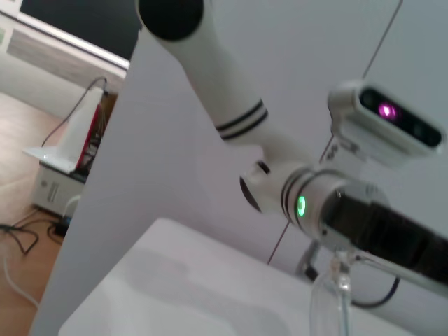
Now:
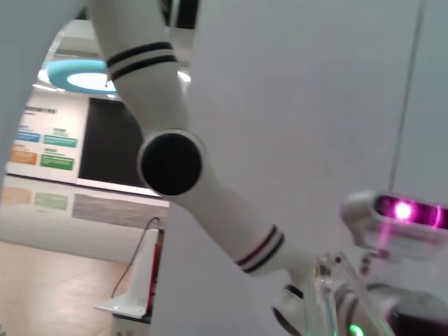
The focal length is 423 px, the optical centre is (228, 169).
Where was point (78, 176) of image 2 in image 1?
[20, 10]
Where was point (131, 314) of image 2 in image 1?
[60, 167]
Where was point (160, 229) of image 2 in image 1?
[105, 92]
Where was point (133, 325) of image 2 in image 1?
[60, 178]
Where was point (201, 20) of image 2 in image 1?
out of view
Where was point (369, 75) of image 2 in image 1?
out of view
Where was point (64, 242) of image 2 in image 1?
out of view
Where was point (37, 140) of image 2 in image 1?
out of view
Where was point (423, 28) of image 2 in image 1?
out of view
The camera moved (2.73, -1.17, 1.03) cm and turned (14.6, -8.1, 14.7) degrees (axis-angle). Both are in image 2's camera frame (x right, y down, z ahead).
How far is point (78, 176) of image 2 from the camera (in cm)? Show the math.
Match in image 1: (20, 10)
Lens distortion: small
Without the rotation = (20, 10) rotated by (-14.6, 8.1, -14.7) degrees = (80, 173)
Disparity in y = 173 - 176 = -3 px, too small to triangulate
Estimated depth ~ 390.5 cm
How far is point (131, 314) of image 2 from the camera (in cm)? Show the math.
Match in image 1: (60, 167)
Lens distortion: small
Without the rotation = (60, 167) rotated by (-14.6, 8.1, -14.7) degrees = (139, 309)
Disparity in x = 139 - 131 = 8 px, too small to triangulate
Estimated depth ~ 165.9 cm
